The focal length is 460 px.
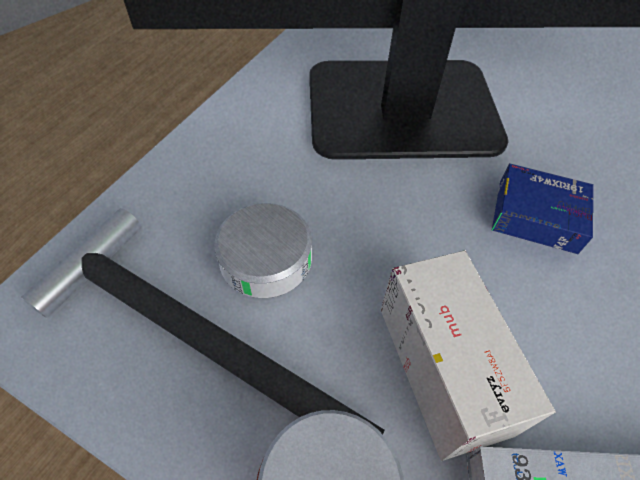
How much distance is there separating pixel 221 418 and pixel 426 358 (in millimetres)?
160

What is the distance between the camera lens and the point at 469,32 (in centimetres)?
65.1

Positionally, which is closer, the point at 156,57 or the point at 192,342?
the point at 192,342

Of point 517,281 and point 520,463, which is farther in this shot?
point 517,281

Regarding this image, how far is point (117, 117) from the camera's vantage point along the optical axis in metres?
1.936

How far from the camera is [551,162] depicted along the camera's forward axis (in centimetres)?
50.7

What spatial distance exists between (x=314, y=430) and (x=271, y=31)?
241.1 centimetres

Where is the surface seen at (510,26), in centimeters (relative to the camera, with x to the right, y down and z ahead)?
(19.4, -21.7, 46.8)

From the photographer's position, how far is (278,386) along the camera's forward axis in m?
0.337

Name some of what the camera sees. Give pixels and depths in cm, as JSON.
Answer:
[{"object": "hammer", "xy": [172, 317], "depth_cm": 36.6}]

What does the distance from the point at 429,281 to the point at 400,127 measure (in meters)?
0.243

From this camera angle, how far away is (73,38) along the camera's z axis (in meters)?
2.258

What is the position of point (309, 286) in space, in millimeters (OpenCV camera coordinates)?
(-9, 42, 413)

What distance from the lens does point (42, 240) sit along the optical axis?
1.575 metres

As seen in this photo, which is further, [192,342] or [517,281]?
[517,281]

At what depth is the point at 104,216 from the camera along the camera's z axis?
0.454 meters

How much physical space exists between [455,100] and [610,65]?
0.242 m

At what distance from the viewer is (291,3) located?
441mm
